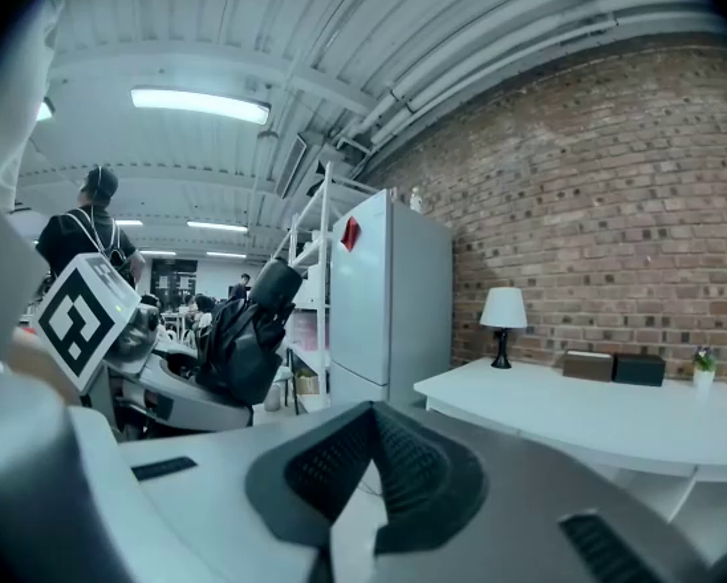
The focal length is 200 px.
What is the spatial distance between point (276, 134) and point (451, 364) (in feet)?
7.197

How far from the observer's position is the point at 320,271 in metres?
1.167

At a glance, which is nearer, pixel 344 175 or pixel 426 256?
pixel 426 256

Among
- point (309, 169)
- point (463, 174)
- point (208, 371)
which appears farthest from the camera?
point (309, 169)

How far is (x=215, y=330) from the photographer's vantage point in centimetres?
14.9

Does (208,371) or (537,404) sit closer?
(208,371)

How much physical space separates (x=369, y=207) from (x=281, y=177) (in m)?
1.881

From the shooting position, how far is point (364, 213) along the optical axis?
2.935 feet

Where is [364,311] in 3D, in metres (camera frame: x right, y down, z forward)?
(0.002, 0.086, 0.864)

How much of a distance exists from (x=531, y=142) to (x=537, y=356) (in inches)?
42.84

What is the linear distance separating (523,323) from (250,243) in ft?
15.745

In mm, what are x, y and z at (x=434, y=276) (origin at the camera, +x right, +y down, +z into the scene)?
(352, -74, 962)

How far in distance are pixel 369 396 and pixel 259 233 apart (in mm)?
3997

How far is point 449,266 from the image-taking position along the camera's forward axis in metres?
1.048

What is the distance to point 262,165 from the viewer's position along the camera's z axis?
2.162m

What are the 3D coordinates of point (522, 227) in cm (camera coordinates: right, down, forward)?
(76.9, -32.3, 80.1)

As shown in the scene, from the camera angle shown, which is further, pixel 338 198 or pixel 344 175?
pixel 344 175

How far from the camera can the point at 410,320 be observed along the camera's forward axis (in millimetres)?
853

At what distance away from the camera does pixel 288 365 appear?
5.404 ft

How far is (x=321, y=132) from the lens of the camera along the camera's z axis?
1.739 metres

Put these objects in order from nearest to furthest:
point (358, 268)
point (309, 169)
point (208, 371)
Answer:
1. point (208, 371)
2. point (358, 268)
3. point (309, 169)

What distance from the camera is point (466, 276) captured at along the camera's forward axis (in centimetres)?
105.6

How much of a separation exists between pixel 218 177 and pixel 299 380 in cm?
270.0
